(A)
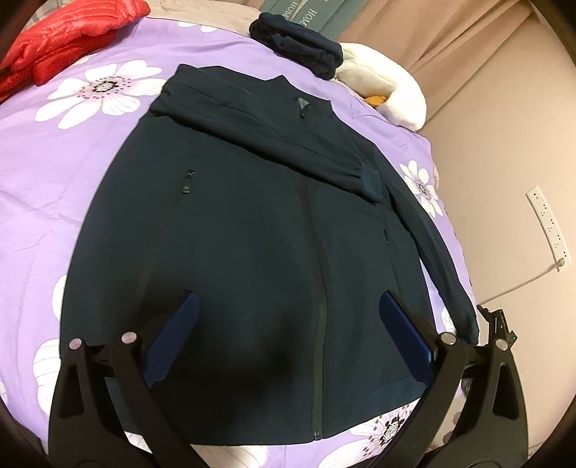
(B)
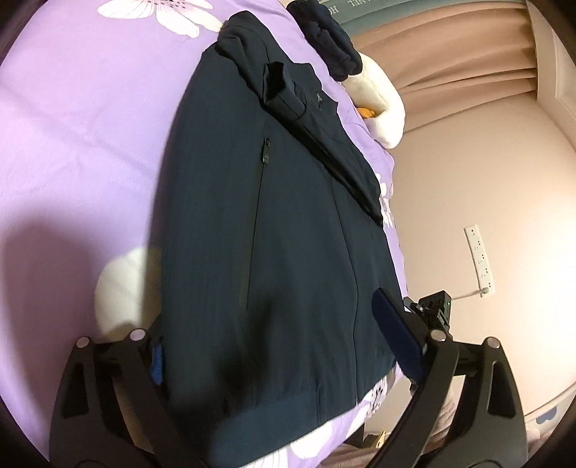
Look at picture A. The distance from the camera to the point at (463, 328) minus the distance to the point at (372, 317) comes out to 0.091 m.
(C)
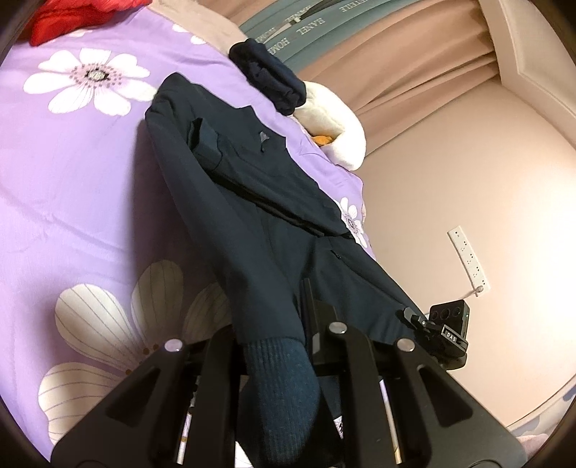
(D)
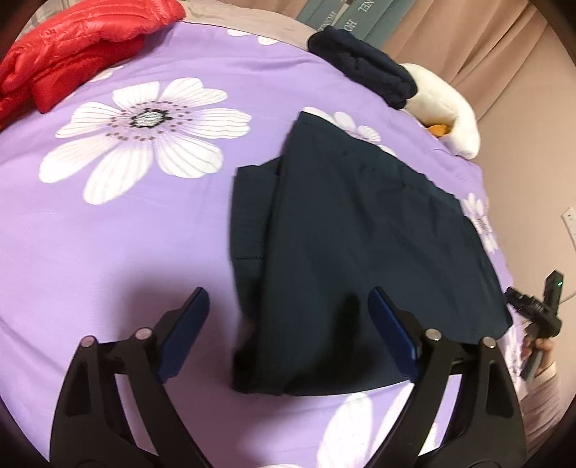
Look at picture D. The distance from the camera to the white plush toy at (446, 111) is 0.529 m.
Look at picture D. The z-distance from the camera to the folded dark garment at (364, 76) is 0.430 m.
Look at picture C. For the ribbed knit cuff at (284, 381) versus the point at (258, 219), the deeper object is the point at (258, 219).
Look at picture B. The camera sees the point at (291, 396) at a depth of 0.131 m.
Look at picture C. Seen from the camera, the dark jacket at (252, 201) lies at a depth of 0.372 m.
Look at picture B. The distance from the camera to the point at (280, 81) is 0.245 m.
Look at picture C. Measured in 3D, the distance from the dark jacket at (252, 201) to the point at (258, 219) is 0.034 m.
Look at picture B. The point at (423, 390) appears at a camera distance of 0.043 m.
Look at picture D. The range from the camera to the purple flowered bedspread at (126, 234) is 0.129 m.
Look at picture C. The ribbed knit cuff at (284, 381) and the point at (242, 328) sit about 0.026 m from each other.
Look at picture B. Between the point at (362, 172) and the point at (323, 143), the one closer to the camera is the point at (323, 143).
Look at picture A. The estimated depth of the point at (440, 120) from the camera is 1.193 m.
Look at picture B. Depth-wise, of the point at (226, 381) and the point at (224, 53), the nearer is the point at (226, 381).
